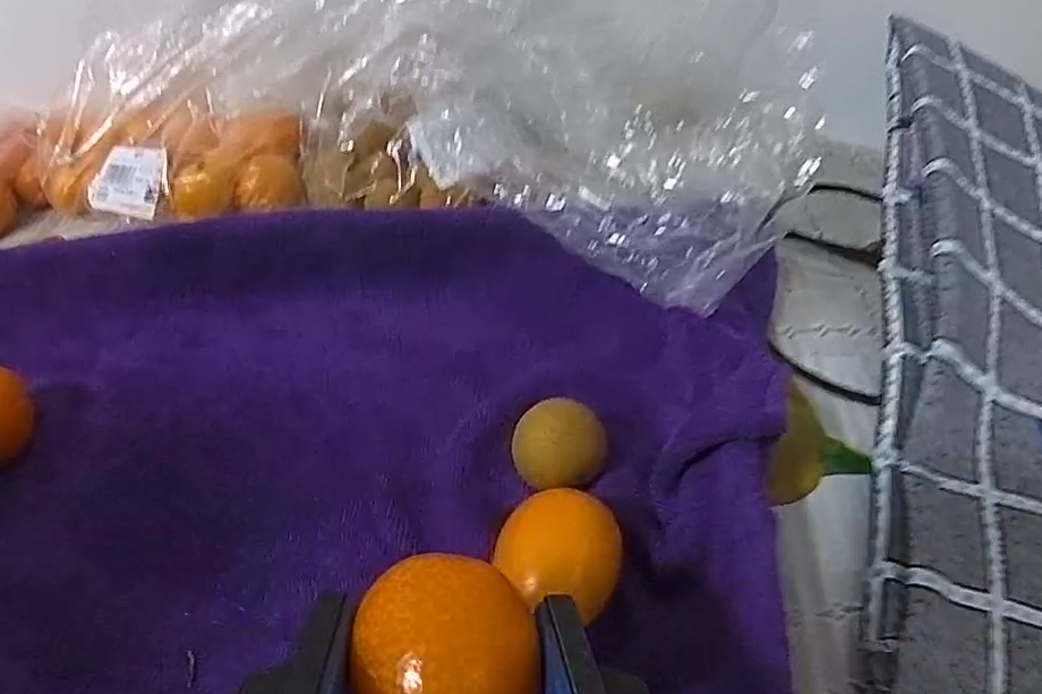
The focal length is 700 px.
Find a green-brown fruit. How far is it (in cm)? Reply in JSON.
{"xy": [558, 440], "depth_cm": 19.0}
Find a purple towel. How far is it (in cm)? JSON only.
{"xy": [282, 405], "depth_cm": 23.6}
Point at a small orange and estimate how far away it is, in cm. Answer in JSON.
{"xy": [445, 676], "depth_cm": 9.6}
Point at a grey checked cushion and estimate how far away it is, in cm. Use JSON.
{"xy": [1011, 328], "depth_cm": 19.1}
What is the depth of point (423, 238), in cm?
25.4
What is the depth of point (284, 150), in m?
0.323
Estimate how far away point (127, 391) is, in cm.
24.9
